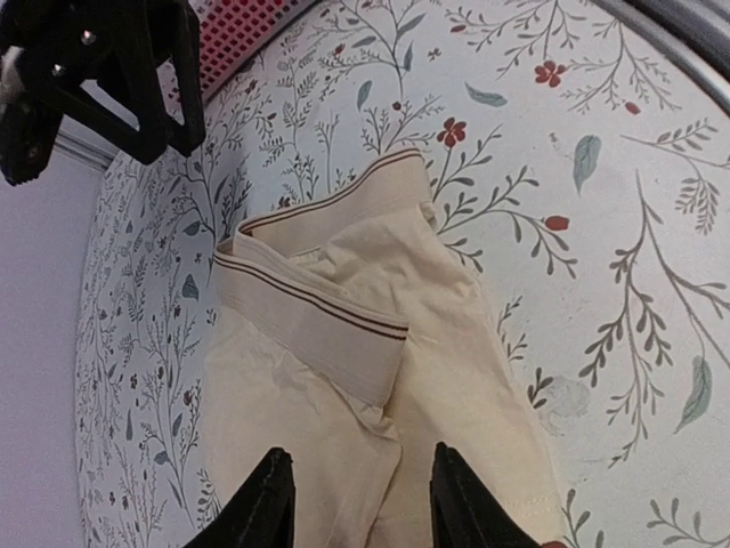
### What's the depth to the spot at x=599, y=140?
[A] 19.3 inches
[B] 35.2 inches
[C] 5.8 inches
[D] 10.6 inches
C

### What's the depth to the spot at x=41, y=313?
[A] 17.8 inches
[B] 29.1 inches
A

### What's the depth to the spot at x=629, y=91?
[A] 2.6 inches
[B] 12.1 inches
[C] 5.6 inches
C

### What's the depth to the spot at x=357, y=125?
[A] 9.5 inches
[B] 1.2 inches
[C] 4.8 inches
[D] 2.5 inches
A

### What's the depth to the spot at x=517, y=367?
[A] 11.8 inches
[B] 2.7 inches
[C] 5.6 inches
C

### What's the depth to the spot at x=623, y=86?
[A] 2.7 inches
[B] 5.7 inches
B

